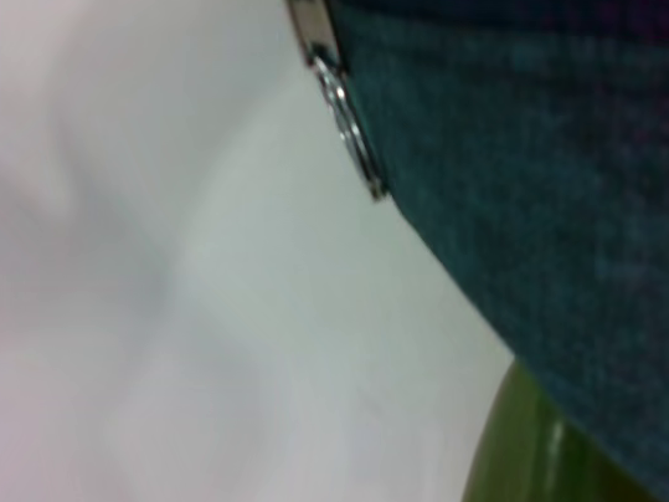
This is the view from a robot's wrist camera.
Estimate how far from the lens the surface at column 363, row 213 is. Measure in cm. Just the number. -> 22.8
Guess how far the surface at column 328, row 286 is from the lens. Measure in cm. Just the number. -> 23.1
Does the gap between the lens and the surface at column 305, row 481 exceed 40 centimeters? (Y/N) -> N
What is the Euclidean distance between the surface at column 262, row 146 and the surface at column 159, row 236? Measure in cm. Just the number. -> 4.6
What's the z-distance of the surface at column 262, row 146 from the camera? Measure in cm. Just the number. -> 24.0
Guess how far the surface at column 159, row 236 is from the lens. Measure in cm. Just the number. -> 25.0
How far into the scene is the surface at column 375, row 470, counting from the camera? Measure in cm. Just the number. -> 22.3
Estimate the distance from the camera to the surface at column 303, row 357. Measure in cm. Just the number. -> 23.2
